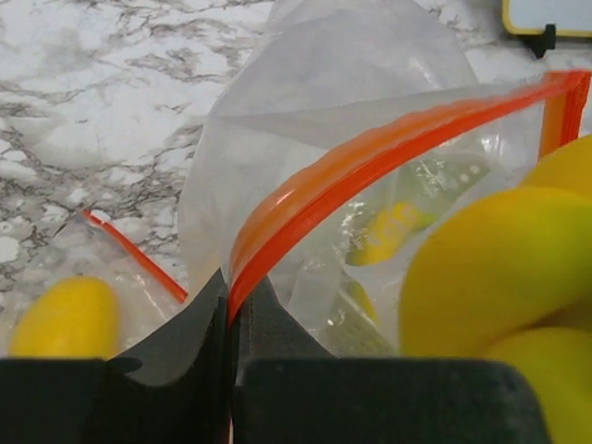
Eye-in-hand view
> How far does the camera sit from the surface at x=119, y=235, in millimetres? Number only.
368
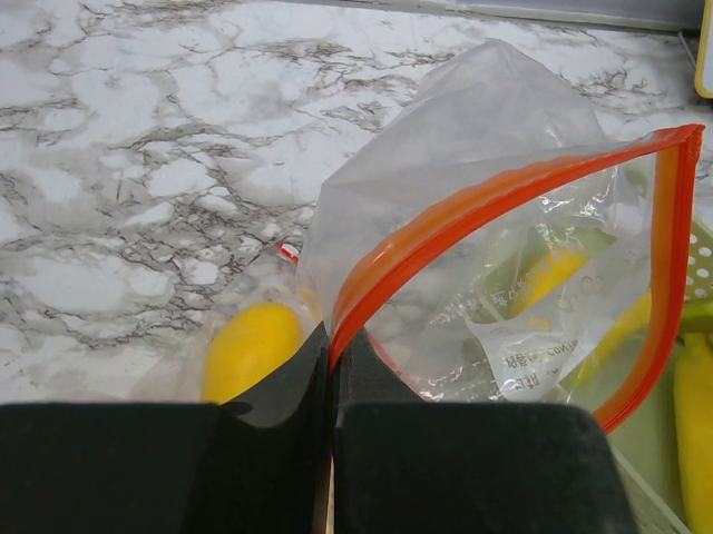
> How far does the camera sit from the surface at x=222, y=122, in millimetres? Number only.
426
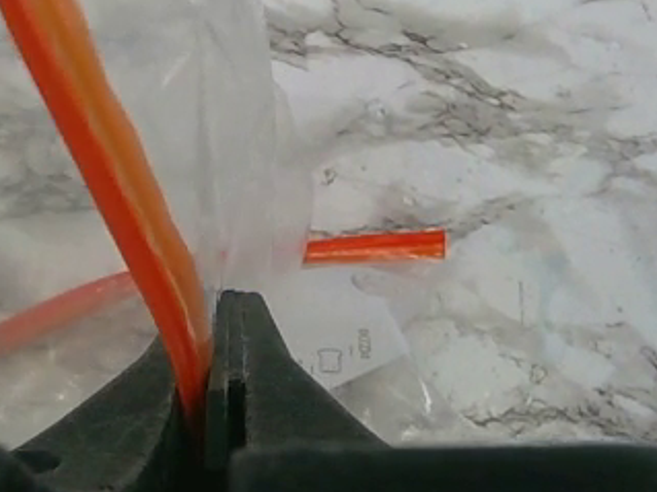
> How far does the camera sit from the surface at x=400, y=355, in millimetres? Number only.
363
